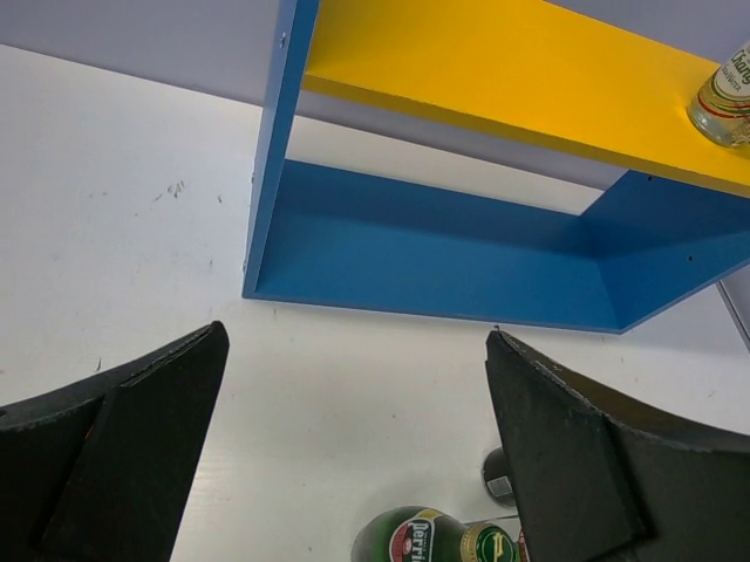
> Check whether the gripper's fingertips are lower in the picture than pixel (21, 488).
no
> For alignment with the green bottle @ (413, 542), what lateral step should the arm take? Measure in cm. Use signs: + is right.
3.2
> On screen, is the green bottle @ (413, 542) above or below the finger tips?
below
